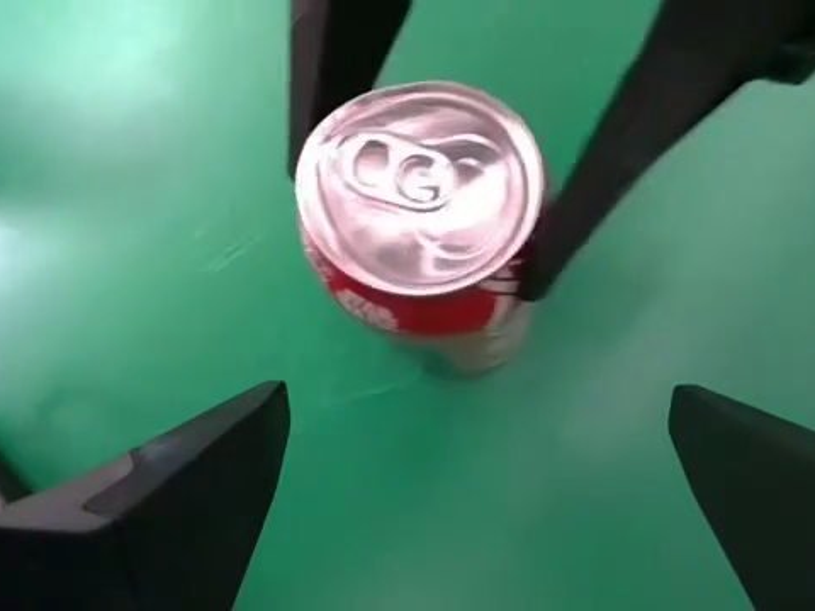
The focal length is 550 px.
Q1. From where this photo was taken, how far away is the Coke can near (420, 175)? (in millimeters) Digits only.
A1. 123

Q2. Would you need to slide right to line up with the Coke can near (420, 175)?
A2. No

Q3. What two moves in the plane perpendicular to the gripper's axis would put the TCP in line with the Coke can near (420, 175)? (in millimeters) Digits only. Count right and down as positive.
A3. (-13, -42)

